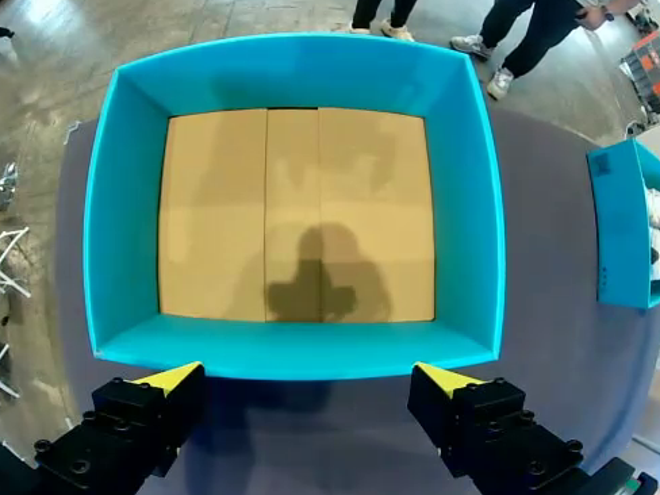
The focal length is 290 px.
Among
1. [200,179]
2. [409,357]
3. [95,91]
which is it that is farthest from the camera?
[95,91]

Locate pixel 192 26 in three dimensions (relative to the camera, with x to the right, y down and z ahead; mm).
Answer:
(-746, -1281, 1125)

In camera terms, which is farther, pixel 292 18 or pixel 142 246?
pixel 292 18

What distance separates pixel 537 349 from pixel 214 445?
0.534 meters

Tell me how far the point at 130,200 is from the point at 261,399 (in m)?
0.294

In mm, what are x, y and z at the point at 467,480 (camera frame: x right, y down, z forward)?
(263, 418, 346)

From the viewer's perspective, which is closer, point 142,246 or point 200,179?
point 142,246

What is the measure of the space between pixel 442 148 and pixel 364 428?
14.90 inches

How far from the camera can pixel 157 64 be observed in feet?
0.695

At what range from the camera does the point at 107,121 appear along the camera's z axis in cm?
19.9

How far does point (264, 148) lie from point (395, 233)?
0.194 metres

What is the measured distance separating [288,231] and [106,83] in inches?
66.75

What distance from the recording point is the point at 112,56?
3.519 ft

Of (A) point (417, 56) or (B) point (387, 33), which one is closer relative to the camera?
(A) point (417, 56)

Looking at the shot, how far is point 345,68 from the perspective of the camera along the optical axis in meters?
0.262

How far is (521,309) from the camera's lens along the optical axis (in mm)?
364

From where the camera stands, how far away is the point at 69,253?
0.315 m

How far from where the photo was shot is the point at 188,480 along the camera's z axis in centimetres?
31.0

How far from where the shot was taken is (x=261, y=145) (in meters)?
0.337

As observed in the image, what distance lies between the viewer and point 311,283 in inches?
13.21

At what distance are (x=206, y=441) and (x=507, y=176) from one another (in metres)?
0.602

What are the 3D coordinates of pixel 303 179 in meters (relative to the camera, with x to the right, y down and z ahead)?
(-0.031, -0.083, 0.340)

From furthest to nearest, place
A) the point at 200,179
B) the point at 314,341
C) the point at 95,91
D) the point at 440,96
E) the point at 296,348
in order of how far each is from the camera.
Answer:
the point at 95,91, the point at 200,179, the point at 440,96, the point at 314,341, the point at 296,348
